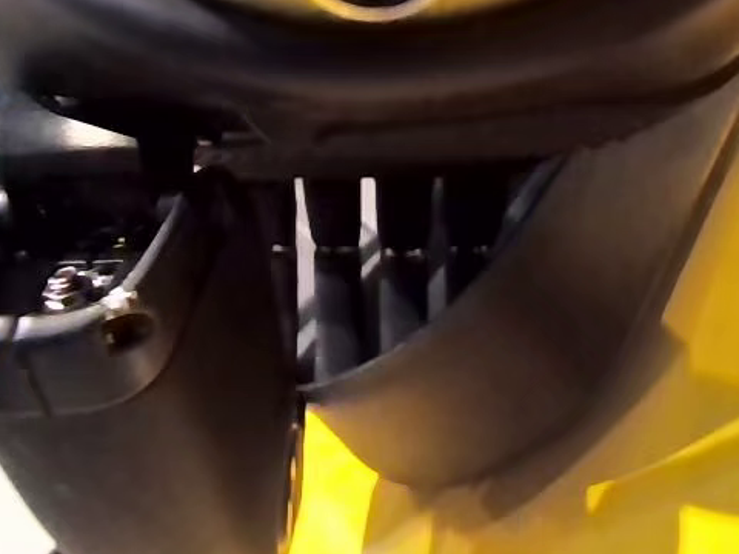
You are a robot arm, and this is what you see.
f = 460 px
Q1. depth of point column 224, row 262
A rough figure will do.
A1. about 7cm

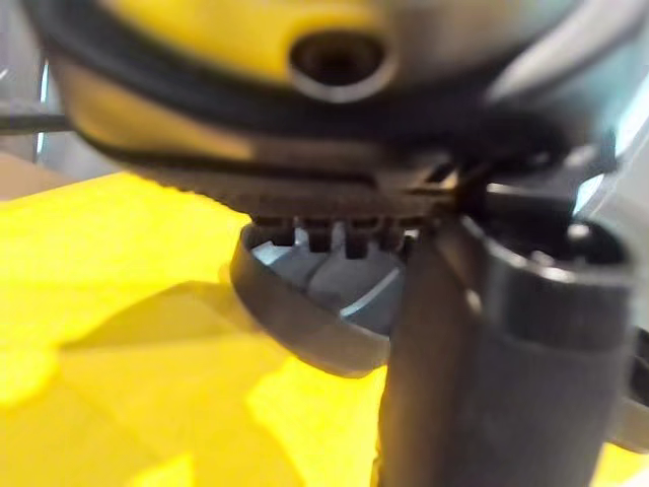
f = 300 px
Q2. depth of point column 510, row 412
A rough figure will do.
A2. about 5cm

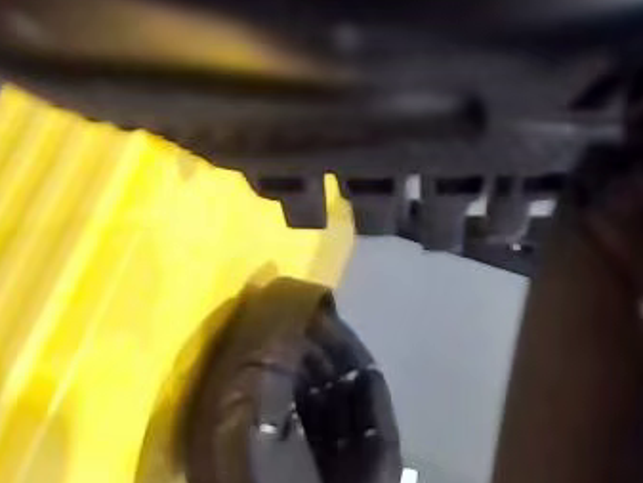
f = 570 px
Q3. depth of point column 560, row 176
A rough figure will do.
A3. about 6cm

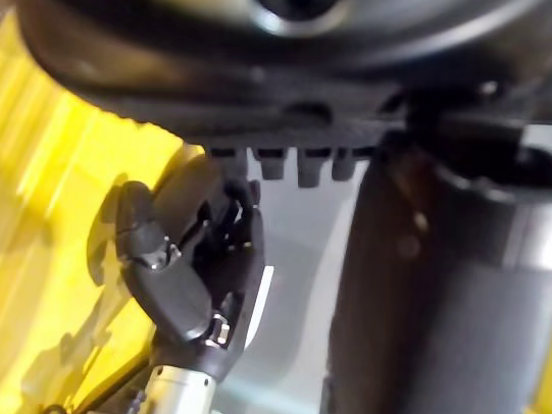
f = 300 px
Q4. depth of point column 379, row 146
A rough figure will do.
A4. about 6cm

